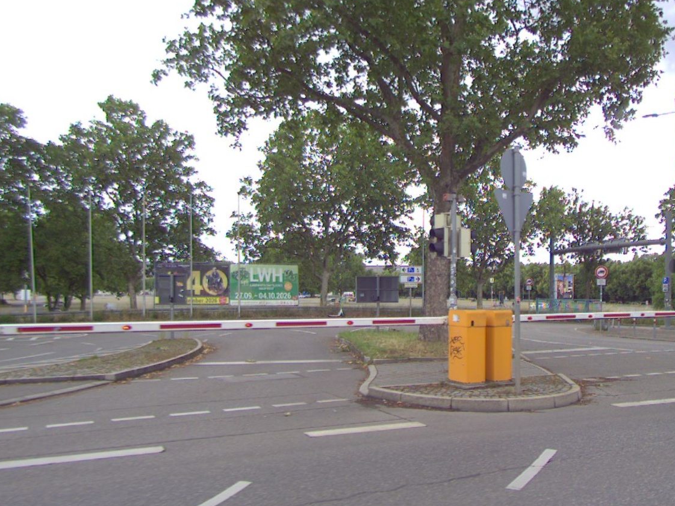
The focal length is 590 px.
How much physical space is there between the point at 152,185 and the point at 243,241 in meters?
7.19

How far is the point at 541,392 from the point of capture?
26.8 ft

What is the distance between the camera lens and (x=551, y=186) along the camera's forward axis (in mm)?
44844

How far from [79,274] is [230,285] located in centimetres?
972

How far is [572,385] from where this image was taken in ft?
28.5

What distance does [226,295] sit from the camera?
42495 mm

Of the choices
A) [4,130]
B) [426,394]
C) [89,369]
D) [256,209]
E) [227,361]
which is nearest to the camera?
[426,394]

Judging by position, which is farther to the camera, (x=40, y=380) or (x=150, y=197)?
(x=150, y=197)

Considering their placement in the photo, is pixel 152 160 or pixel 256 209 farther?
pixel 256 209

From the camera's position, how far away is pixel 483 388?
8.43m

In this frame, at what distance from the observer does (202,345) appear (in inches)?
681

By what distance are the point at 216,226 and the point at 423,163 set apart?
34.2 meters

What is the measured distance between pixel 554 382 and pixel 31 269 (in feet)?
114

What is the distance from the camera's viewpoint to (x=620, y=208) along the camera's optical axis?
159ft

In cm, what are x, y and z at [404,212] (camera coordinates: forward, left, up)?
(4504, -514, 296)

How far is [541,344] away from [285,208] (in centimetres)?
2482

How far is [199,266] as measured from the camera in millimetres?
41907

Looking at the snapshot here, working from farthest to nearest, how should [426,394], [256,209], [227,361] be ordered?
[256,209], [227,361], [426,394]

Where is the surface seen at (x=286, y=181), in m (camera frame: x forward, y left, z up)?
(38.91, 3.24, 4.39)

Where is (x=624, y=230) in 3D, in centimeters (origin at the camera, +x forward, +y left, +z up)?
(4749, -2353, 177)

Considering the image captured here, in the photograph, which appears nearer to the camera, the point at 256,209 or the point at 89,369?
the point at 89,369

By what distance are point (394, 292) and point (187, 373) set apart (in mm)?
12741

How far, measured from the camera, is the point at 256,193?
4285 cm
